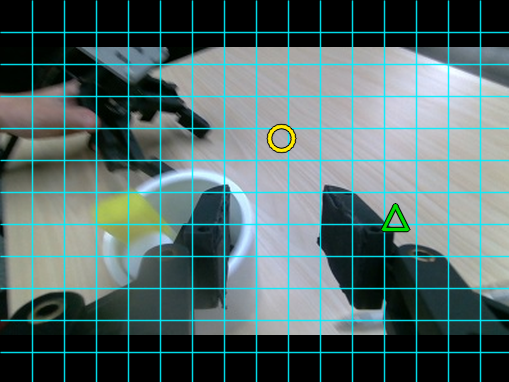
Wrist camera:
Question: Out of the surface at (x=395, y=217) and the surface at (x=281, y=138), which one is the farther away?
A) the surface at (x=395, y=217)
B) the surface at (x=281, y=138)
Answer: B

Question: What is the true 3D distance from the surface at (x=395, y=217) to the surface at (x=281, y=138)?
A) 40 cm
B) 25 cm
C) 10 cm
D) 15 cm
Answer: D

